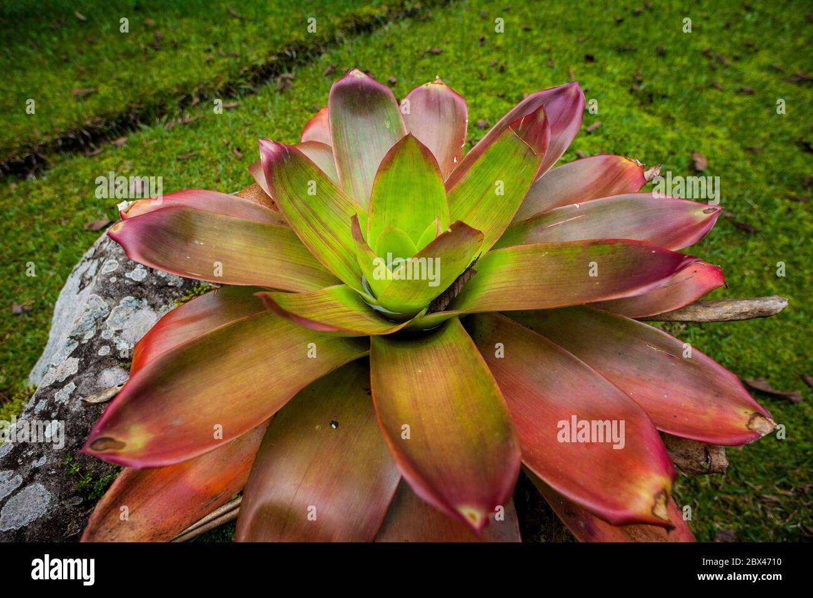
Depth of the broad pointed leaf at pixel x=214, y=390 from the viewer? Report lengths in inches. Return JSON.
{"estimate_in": 23.5}
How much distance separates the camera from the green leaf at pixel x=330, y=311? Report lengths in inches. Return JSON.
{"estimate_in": 25.4}
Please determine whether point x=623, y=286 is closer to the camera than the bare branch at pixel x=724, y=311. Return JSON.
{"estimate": true}
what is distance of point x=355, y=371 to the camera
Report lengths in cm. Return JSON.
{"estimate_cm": 68.9}
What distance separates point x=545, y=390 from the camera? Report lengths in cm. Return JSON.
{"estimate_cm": 62.7}
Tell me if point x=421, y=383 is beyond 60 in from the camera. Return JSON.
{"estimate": false}
